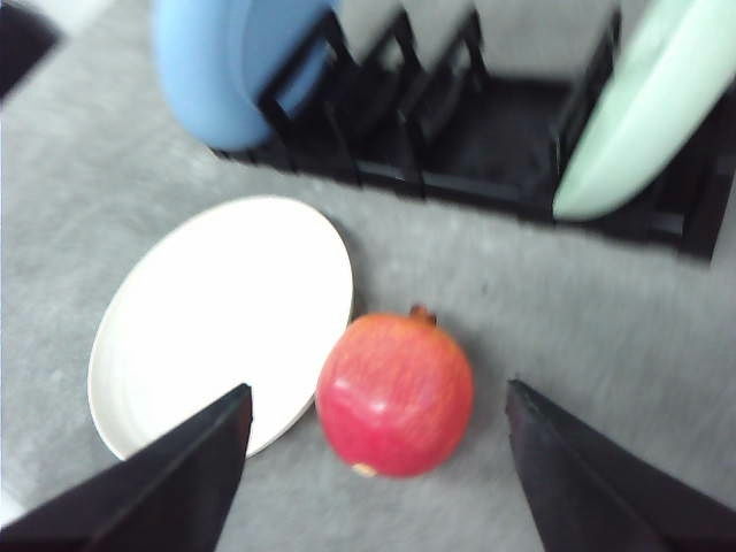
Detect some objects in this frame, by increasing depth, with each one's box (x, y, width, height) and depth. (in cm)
white plate: [553, 0, 183, 220]; 16.7 cm
red pomegranate: [316, 306, 158, 171]; 22.7 cm
blue plate: [153, 0, 185, 151]; 32.3 cm
white plate: [87, 197, 266, 262]; 38.1 cm
black dish rack: [215, 10, 521, 250]; 38.5 cm

